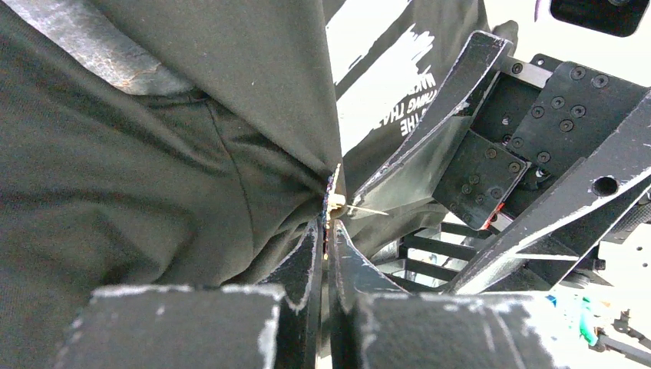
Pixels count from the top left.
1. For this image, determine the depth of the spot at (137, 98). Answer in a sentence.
It's about 13.9 centimetres away.
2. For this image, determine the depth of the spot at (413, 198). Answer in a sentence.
It's about 20.0 centimetres away.
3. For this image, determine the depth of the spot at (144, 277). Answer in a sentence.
It's about 14.7 centimetres away.
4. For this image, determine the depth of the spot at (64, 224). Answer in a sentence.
It's about 12.5 centimetres away.
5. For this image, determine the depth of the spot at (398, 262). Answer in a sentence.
It's about 29.8 centimetres away.
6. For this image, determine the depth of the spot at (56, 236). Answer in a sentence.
It's about 12.3 centimetres away.
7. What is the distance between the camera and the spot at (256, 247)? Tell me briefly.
18.8 centimetres from the camera.
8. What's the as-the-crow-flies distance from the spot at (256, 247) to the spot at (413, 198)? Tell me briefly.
Close to 9.7 centimetres.
